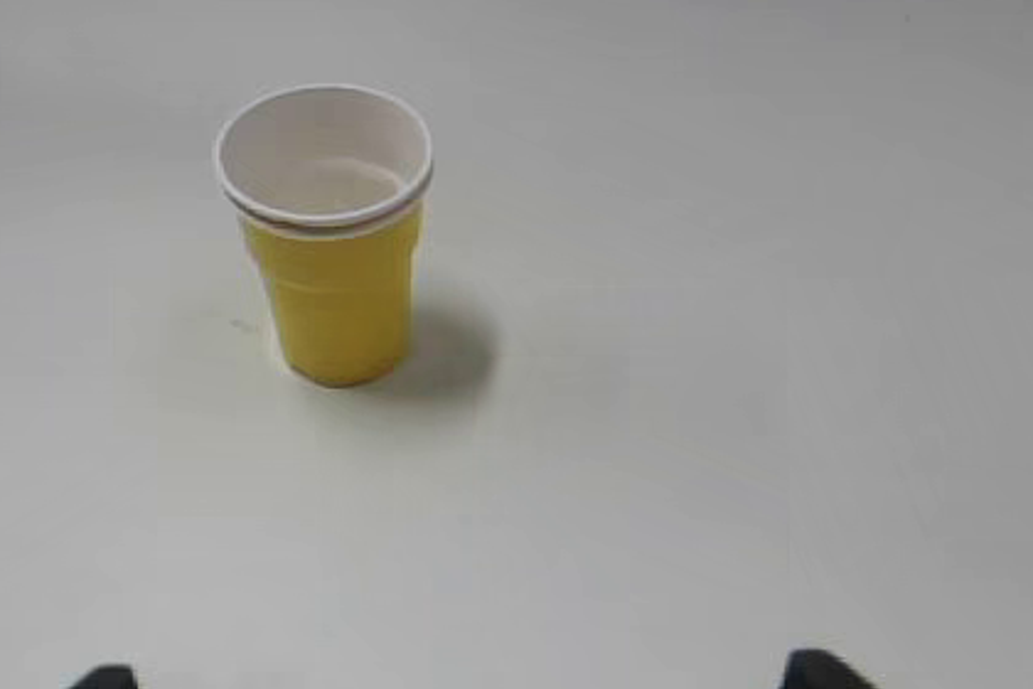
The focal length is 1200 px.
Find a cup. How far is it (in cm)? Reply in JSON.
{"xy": [320, 166], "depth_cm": 41.6}
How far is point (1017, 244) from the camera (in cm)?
48.3
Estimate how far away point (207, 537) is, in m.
0.394
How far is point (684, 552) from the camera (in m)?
0.393
